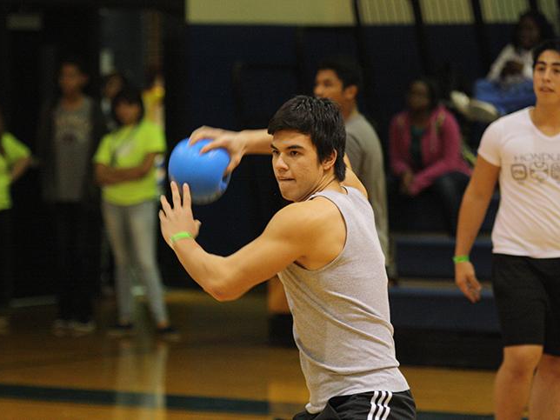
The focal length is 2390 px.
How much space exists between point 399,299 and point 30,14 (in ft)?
24.9

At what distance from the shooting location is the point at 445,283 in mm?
17360

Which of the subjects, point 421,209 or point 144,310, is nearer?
point 421,209

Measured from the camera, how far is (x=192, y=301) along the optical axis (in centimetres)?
2369

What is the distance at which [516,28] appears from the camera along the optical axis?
1961 centimetres

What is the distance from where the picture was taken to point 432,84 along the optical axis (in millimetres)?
18470

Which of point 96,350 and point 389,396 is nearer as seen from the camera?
point 389,396

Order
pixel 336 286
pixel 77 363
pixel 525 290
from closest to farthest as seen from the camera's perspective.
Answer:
pixel 336 286, pixel 525 290, pixel 77 363

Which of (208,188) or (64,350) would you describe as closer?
(208,188)

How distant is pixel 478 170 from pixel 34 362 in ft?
21.2

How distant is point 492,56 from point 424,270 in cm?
447

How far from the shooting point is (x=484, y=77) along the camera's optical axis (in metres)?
21.1

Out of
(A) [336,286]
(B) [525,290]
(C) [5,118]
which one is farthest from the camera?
(C) [5,118]

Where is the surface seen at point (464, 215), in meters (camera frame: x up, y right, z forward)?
(-0.02, 0.83, 10.76)

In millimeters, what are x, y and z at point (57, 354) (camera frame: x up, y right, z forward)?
(-1037, -1596, 17170)

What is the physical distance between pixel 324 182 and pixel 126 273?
11520mm

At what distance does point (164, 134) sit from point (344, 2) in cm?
270

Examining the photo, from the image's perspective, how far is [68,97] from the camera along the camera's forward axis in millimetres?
19295

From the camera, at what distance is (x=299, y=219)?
22.4 feet

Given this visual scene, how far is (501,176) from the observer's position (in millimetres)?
10602

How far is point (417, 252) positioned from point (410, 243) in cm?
12

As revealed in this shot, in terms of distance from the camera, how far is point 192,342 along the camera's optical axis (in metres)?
18.4

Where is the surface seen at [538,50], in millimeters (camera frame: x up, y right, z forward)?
(706, 1141, 10540)
